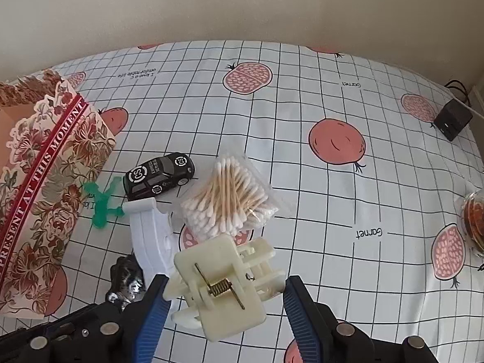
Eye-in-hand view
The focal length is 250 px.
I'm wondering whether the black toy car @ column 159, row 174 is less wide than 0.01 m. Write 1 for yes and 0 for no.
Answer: 0
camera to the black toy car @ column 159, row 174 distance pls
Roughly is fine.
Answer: 23 cm
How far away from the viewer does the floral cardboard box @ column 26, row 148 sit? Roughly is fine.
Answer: 16 cm
